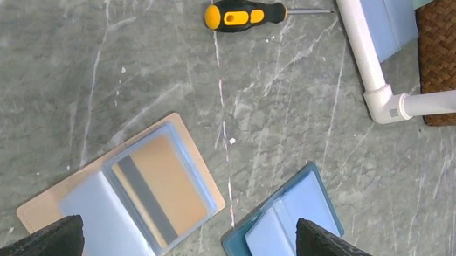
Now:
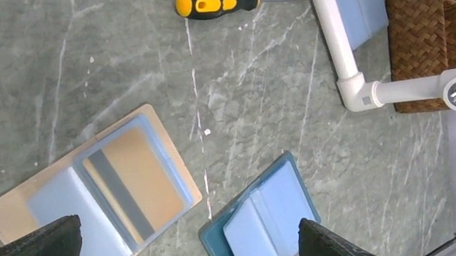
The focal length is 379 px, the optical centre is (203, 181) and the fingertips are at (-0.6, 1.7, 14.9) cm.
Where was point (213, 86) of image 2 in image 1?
[239, 96]
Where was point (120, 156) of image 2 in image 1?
[148, 162]
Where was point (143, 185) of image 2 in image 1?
[169, 191]
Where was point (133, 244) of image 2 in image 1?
[157, 247]
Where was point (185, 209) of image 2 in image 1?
[208, 215]
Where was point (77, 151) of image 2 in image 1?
[107, 156]
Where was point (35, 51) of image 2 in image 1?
[71, 61]
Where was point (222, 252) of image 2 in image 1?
out of view
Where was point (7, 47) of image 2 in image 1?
[46, 58]
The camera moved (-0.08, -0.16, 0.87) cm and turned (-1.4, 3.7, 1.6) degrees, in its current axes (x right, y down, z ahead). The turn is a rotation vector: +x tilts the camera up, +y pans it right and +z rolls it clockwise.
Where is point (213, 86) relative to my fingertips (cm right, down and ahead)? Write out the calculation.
Match in image 1: (239, 96)
Lens distortion: small
Corrected for the turn = (239, 96) rotated by (1.4, -3.7, -1.6) degrees = (212, 86)
Disparity in x = 212 - 213 = -1 px, too small to triangulate
Depth by eye ≈ 38.1 cm
Right of the camera = (x - centre x) · depth / focal length = (213 - 203) · 38.1 / 379 = 1.0 cm
Down from the camera = (y - centre y) · depth / focal length = (86 - 181) · 38.1 / 379 = -9.6 cm
From the fingertips = (right, down, depth) - fingertips = (1.0, -9.6, 38.1) - (-0.6, 1.7, 14.9) = (1.6, -11.3, 23.2) cm
Would the fingertips close on that exact spot? no
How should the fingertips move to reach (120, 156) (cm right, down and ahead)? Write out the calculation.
Match in image 1: (148, 162)
Lens distortion: small
Corrected for the turn = (148, 162) rotated by (1.4, -3.7, -1.6) degrees = (122, 154)
Disparity in x = 122 - 120 = 2 px, too small to triangulate
Depth by eye ≈ 31.1 cm
Right of the camera = (x - centre x) · depth / focal length = (120 - 203) · 31.1 / 379 = -6.8 cm
Down from the camera = (y - centre y) · depth / focal length = (156 - 181) · 31.1 / 379 = -2.1 cm
From the fingertips = (right, down, depth) - fingertips = (-6.8, -2.1, 31.1) - (-0.6, 1.7, 14.9) = (-6.2, -3.8, 16.2) cm
Would the fingertips close on that exact spot? no
